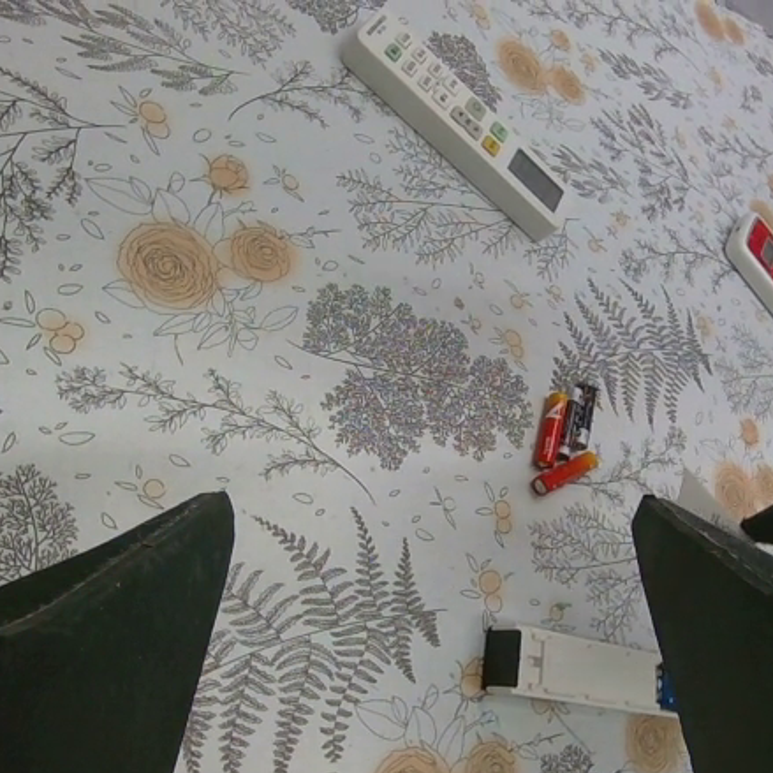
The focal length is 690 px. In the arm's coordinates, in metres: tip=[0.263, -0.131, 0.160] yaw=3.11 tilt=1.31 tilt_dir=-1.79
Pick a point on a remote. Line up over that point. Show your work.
Remote: at (386, 53)
Spot straight below the gripper: (223, 588)
Gap right in the image ~ 0.040 m
Gap up in the image ~ 0.271 m
Image right, in the arm's axes = (cos(yaw), sin(yaw)) = (cos(3.11), sin(3.11)) = (-1.000, 0.032)
Image up, in the arm's axes = (-sin(yaw), cos(yaw)) = (-0.032, -1.000)
Move = gap right * image right + gap up * image up = 0.040 * (-1.000, 0.032) + 0.271 * (-0.032, -1.000) = (-0.049, -0.270) m
New position = tip + move = (0.263, -0.131) + (-0.049, -0.270) = (0.214, -0.401) m
Length of the move = sqrt((-0.049)**2 + (-0.270)**2) = 0.274 m
Lined up to begin with (within 0.02 m)? 0.274 >= 0.02, so no
